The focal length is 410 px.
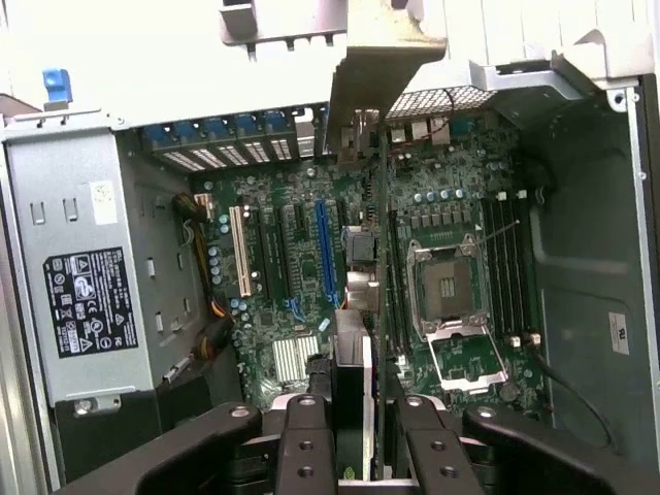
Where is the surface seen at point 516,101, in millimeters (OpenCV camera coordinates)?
(149, -120, 320)

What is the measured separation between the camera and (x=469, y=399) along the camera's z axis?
16.17 inches

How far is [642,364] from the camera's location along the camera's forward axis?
28.2 cm

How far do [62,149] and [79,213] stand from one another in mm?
41

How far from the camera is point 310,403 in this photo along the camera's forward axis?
10.7 cm

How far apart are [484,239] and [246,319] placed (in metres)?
0.247

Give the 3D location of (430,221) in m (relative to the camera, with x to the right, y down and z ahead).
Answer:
(0.100, -0.031, 0.401)

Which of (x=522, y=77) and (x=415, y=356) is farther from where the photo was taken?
(x=415, y=356)

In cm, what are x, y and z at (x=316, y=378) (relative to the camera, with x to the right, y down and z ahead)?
(-0.4, 4.0, 12.9)

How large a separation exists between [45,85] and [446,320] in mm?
374

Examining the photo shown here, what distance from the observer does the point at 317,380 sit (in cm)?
12.8

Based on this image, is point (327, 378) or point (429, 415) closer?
point (429, 415)

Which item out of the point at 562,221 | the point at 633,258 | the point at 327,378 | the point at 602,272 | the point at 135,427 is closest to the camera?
the point at 327,378

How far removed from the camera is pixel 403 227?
15.84 inches

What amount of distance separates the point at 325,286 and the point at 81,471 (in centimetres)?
23.4

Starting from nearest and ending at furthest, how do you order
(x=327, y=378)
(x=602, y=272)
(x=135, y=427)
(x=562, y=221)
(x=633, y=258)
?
(x=327, y=378)
(x=135, y=427)
(x=633, y=258)
(x=602, y=272)
(x=562, y=221)

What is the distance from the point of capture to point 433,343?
40.7cm

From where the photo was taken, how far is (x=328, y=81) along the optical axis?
24.7cm

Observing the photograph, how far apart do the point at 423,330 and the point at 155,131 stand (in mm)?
294

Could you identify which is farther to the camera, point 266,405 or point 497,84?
point 266,405

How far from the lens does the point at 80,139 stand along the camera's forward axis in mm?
248

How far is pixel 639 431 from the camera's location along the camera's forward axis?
0.957 ft

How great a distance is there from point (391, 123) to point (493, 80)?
0.120m
